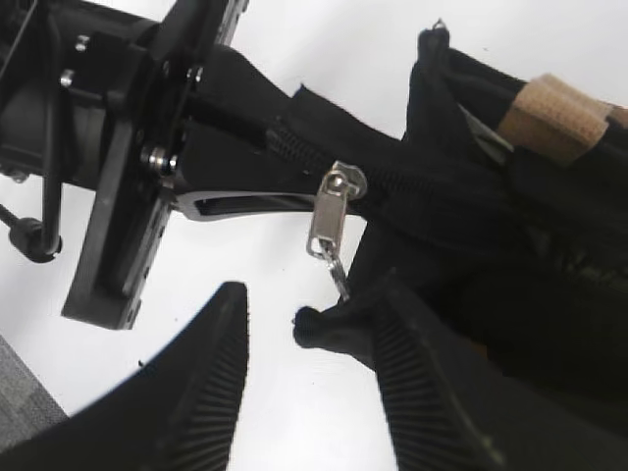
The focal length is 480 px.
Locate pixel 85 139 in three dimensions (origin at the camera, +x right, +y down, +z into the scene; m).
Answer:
(-0.066, -0.022, 0.139)

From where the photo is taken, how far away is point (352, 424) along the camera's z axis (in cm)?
31.9

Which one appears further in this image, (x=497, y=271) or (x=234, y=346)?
(x=497, y=271)

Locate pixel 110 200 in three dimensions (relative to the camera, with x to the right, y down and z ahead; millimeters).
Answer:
(-57, -5, 135)

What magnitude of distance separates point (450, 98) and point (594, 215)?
57 millimetres

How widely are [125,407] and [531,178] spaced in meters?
0.134

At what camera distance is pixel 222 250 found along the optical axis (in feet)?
1.163

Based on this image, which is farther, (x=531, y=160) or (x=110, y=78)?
(x=531, y=160)

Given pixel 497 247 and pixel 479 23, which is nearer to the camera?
pixel 497 247

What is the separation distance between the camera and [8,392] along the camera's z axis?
1.359 m

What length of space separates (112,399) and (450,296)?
111 millimetres

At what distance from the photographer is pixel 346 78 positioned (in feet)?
1.163

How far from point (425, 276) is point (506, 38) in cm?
24.1

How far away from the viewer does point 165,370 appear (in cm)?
7.9

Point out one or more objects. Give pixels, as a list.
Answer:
- zipper (332, 211)

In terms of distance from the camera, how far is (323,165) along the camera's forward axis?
136 millimetres

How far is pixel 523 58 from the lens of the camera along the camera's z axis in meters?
0.324

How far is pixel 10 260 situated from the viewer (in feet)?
1.288
